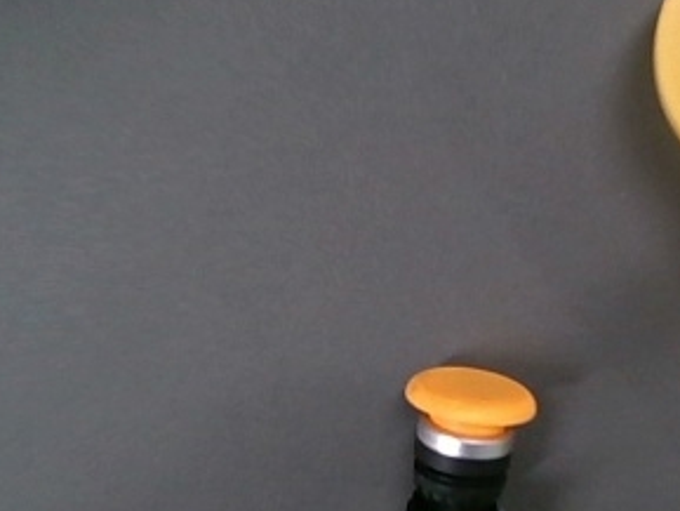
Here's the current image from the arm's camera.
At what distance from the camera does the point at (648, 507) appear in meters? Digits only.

0.282

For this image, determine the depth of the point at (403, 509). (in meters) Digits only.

0.296

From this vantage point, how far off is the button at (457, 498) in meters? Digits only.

0.261

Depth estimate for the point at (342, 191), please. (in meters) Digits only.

0.283

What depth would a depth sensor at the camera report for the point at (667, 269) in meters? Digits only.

0.270

